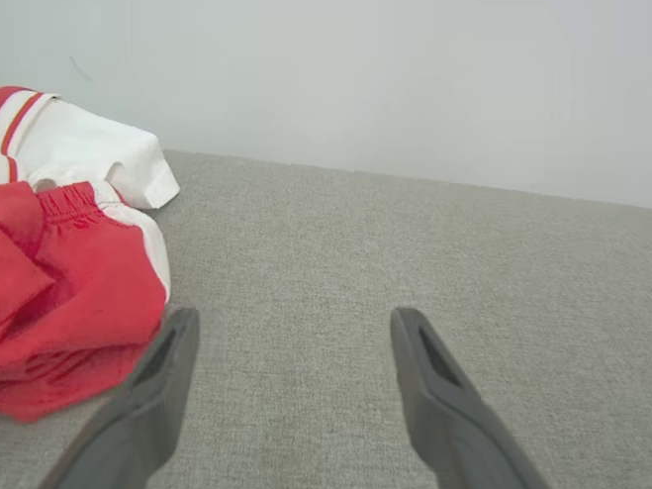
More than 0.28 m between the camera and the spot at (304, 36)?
Yes.
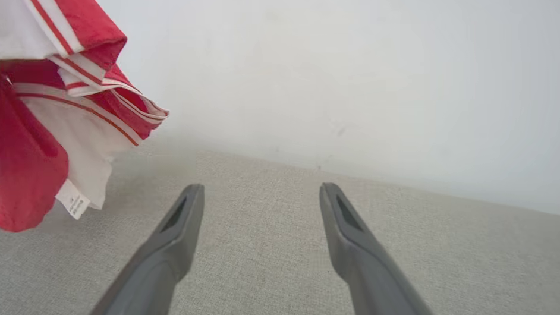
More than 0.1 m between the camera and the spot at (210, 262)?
Yes.
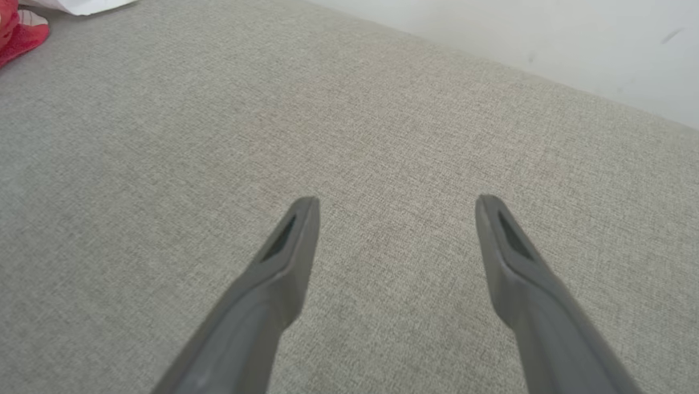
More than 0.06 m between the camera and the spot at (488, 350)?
Yes.
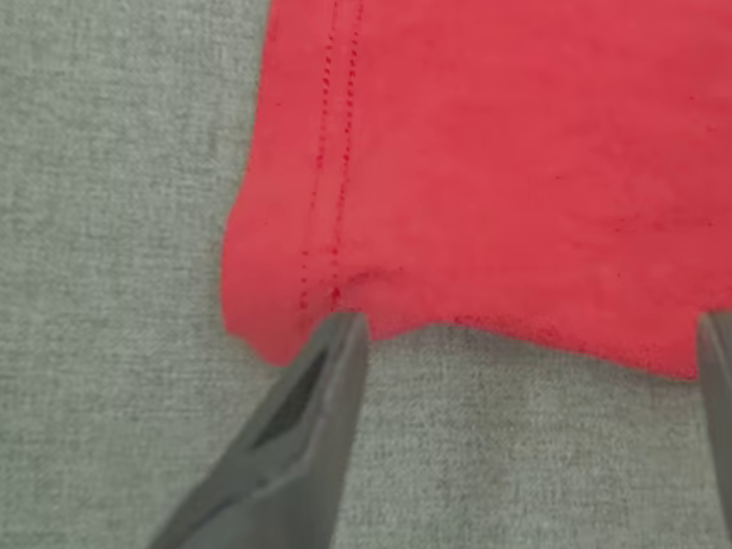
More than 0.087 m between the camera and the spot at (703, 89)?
Yes.
